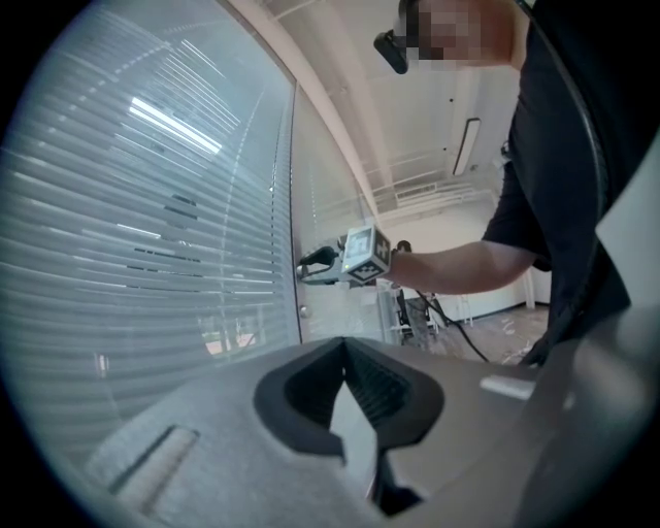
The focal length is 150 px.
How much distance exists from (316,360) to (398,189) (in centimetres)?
364.5

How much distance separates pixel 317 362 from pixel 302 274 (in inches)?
11.32

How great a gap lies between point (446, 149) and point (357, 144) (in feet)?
5.27

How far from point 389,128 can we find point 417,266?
8.408ft

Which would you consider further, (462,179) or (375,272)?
(462,179)

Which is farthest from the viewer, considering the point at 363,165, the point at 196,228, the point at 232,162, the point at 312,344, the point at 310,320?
the point at 363,165

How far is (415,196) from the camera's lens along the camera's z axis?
2.96 m

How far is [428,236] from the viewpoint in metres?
3.05

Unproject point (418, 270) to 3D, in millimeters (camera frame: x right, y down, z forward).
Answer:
(161, 19, 281)

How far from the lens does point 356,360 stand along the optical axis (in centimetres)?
8.6

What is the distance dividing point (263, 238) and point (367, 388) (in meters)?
0.31

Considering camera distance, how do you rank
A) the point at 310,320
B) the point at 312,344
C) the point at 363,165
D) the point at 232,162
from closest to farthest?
the point at 312,344 → the point at 232,162 → the point at 310,320 → the point at 363,165

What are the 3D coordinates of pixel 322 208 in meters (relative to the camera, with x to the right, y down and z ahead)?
(-0.051, -0.208, 0.603)

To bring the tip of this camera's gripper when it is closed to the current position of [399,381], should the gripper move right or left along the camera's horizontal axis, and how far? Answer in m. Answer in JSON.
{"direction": "right", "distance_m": 0.020}

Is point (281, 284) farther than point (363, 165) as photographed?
No

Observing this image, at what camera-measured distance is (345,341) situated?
0.10 metres

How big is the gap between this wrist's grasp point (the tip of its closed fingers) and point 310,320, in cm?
28.3

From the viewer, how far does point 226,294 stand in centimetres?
21.4

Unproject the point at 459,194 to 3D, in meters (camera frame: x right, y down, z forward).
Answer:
(2.540, -1.363, 2.552)

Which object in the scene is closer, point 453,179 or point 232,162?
point 232,162

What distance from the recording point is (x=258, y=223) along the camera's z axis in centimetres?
30.1

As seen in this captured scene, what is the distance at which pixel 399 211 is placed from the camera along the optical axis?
10.184 feet

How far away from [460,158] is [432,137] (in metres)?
0.62

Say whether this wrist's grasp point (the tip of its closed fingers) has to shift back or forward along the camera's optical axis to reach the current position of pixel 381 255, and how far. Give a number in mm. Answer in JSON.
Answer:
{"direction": "forward", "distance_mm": 136}

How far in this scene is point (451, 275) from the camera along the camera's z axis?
260 mm

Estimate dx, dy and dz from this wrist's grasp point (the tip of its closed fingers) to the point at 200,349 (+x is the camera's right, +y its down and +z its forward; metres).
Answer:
(-0.192, 0.068, 0.047)

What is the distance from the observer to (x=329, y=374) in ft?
0.27
